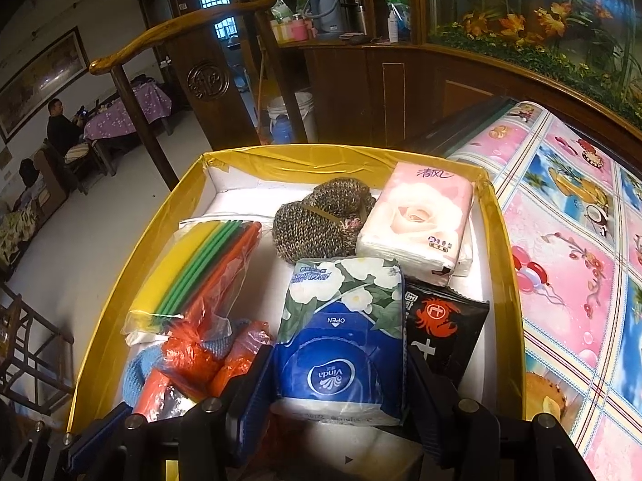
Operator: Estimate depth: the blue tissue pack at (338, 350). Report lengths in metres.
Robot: 0.103 metres.
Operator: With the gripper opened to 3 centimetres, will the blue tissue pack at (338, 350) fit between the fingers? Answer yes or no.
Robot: No.
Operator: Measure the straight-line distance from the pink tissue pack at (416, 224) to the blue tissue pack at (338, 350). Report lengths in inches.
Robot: 3.2 inches.
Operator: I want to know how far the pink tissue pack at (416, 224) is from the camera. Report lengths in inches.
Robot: 5.7 inches.
